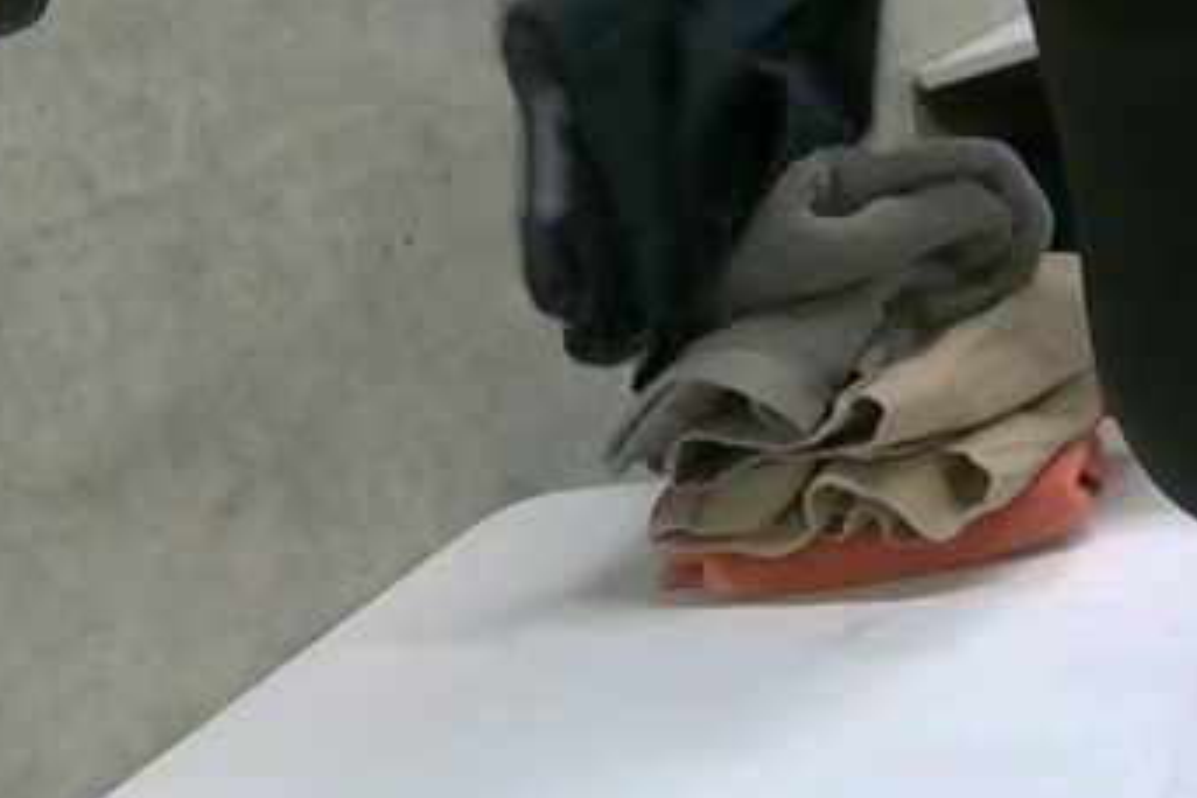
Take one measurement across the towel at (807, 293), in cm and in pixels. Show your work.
True size ~ 22.2 cm
Opposite edges: (631, 414), (1013, 154)
Size in pixels = sqrt((1013 - 631)**2 + (414 - 154)**2) = 462 px
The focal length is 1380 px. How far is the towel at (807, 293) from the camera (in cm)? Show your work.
Distance = focal length * true size / size in pixels = 1380 * 22.2 / 462 = 66.3 cm
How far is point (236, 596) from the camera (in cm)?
83.8
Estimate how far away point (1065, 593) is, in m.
0.574
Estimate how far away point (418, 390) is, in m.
0.990
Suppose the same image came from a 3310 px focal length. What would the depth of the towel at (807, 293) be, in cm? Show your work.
Distance = focal length * true size / size in pixels = 3310 * 22.2 / 462 = 159.1 cm
